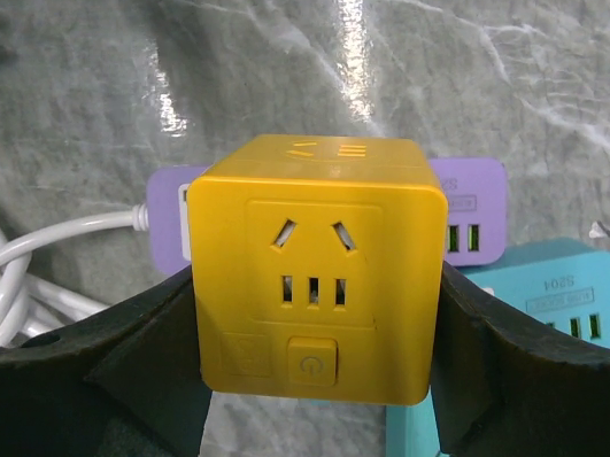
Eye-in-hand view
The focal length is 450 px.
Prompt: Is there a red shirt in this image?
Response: No.

